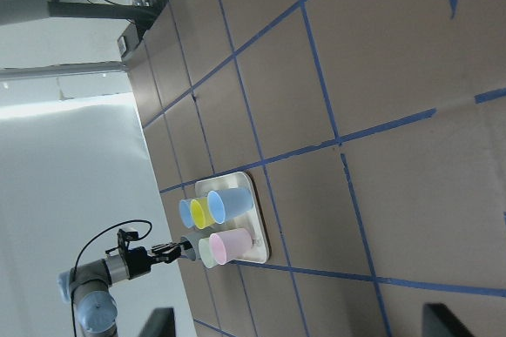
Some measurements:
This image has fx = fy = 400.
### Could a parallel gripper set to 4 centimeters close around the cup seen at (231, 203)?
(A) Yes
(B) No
B

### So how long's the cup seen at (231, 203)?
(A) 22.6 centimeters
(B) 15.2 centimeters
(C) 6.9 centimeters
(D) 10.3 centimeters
D

